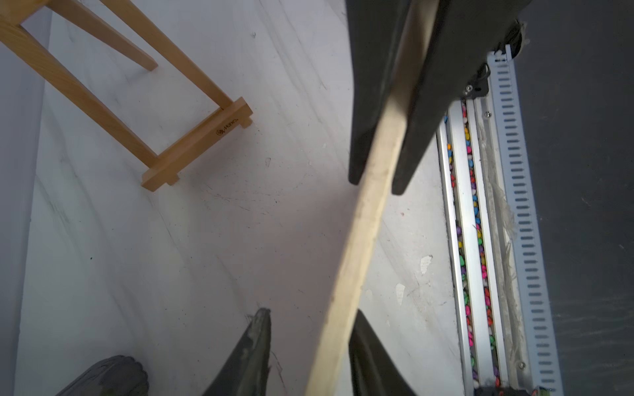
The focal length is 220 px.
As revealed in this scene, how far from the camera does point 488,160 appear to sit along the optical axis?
357 mm

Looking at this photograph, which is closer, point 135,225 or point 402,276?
point 402,276

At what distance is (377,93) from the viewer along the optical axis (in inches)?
2.51

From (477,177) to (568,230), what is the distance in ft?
0.483

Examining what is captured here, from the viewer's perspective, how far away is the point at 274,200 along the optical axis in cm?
36.9

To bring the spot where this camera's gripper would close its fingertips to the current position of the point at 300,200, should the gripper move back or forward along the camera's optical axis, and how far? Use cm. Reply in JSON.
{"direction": "forward", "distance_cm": 27.1}

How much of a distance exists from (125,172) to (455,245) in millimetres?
562

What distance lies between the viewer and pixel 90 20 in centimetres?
25.8

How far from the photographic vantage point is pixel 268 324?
9.1cm

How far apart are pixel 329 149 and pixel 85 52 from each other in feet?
1.628

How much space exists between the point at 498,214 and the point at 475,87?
0.644ft

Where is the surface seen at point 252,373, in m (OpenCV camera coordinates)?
(-0.018, 0.050, 0.067)

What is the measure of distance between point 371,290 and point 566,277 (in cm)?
28.8

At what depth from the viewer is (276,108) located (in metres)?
0.388

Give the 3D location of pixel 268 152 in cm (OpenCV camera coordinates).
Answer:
(-7.4, -6.8, 37.9)

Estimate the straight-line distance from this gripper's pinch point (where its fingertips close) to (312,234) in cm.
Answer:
26.3

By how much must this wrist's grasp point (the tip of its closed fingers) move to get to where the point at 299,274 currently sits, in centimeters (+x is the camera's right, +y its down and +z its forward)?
(-2.0, 6.7, 25.7)

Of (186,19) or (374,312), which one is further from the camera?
(186,19)

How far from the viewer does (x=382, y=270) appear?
1.134 feet

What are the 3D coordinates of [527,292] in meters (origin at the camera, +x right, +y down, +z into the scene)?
(0.321, 0.136, 0.332)

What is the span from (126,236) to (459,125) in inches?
22.98

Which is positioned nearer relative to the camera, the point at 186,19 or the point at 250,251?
the point at 250,251

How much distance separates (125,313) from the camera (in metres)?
0.361

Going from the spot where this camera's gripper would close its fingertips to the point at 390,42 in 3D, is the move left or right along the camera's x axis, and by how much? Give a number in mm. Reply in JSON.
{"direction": "right", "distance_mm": 19}

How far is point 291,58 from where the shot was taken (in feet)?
1.302
